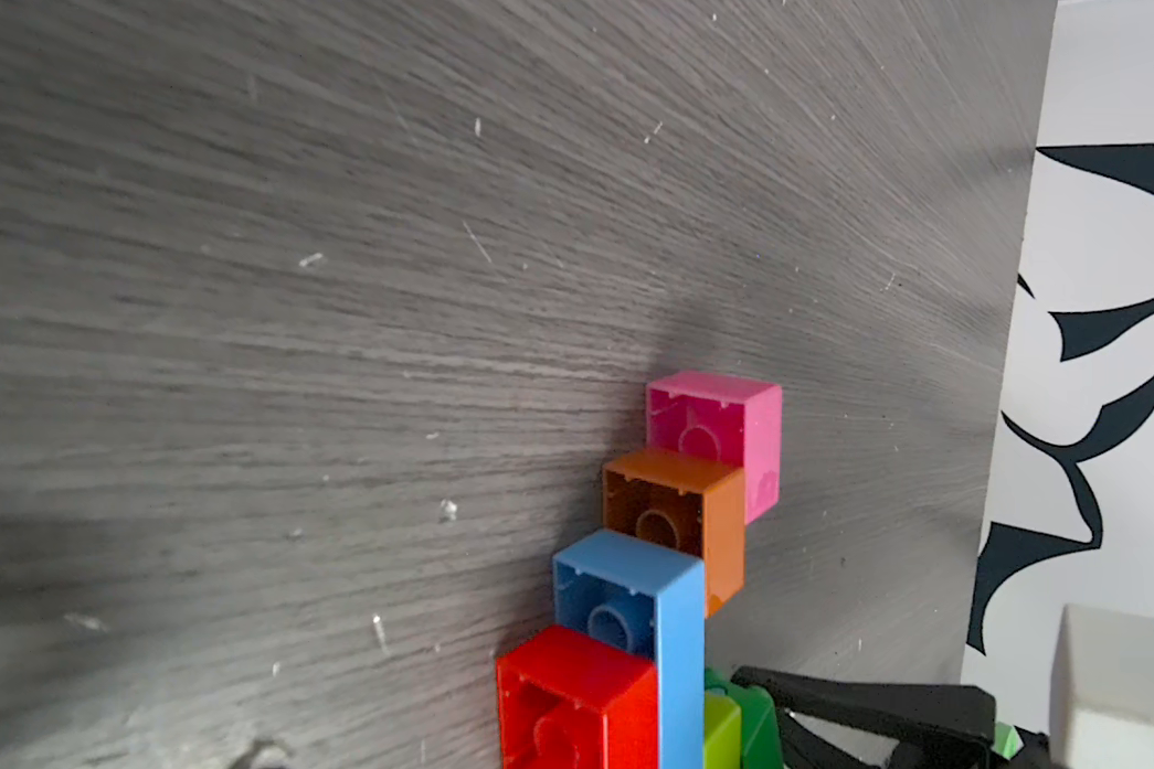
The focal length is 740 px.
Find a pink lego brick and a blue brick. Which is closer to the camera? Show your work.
Pink lego brick: pixel (709, 414), depth ≈ 18.4 cm
Blue brick: pixel (628, 589), depth ≈ 16.2 cm
Comparison: 16.2 < 18.4
Closer to the camera: blue brick
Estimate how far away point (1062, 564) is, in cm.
64.5
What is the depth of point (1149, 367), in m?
0.623
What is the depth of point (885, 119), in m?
0.326
